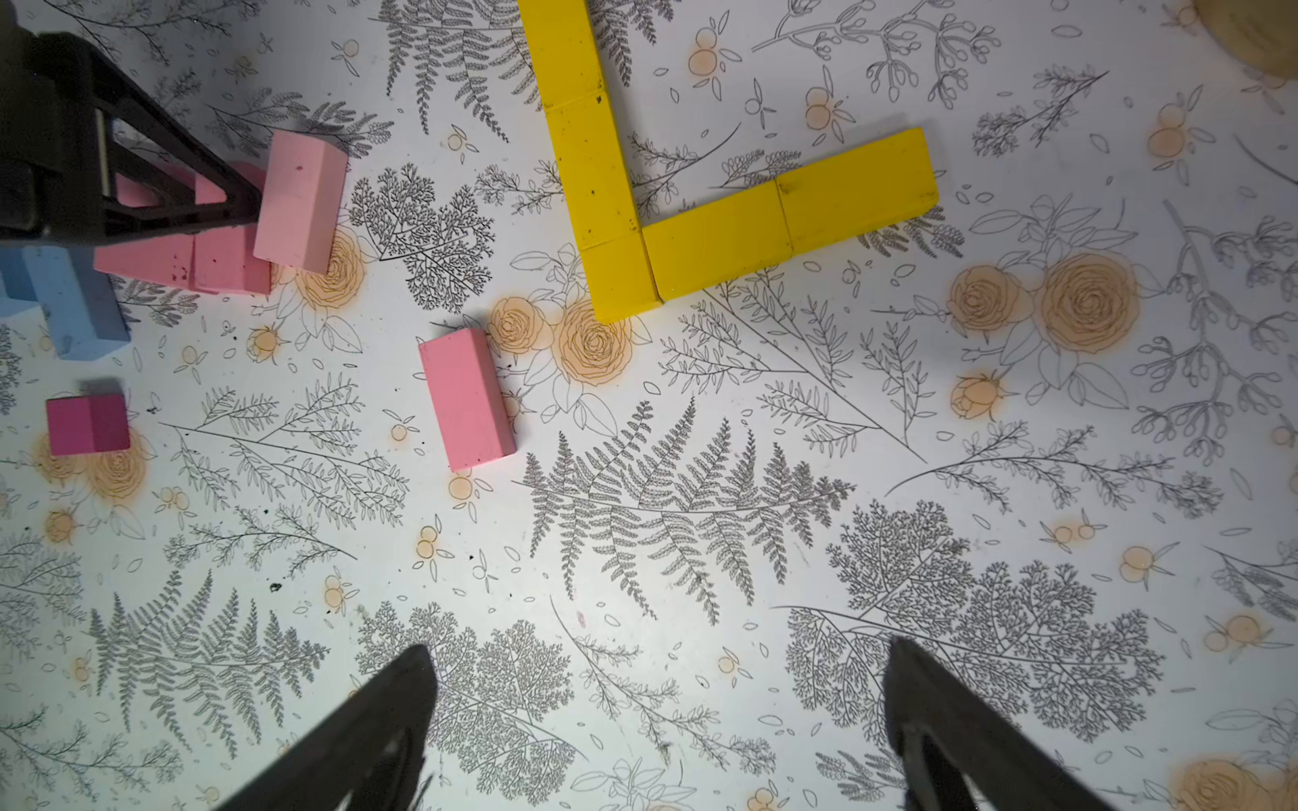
<question>To grasp the pink block @ (x=457, y=359), what opening width is needed?</question>
<answer>around 1.3 inches</answer>
